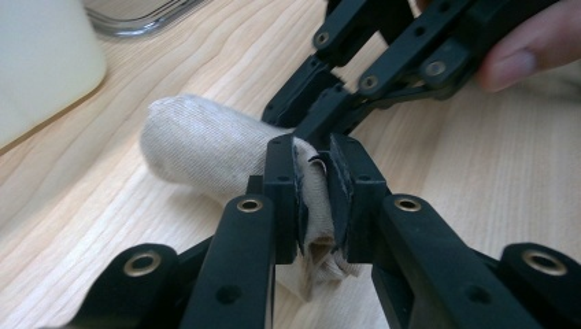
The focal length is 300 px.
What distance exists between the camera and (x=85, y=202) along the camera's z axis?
0.430 ft

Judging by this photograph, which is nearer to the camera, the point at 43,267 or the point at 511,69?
the point at 511,69

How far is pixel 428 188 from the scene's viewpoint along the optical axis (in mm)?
146

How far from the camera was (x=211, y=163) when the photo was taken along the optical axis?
0.313ft

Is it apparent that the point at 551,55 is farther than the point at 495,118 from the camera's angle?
No

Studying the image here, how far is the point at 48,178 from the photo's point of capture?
0.448 feet

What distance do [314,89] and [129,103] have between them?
0.348 feet

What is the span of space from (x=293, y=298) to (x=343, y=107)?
0.08 meters

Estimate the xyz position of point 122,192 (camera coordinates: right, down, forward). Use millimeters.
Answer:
(-77, 13, 135)

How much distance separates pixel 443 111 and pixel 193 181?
150 mm

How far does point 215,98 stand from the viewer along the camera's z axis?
173 millimetres

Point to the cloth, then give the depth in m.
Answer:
[199,140], 0.094 m

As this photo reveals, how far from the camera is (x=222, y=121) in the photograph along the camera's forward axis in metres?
0.10

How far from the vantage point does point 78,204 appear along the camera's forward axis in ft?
0.43

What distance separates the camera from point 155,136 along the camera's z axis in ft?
0.32

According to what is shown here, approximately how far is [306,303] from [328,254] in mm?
32

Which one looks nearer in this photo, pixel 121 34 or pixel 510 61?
pixel 510 61

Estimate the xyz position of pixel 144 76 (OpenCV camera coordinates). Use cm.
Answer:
(-8.9, -5.4, 17.9)
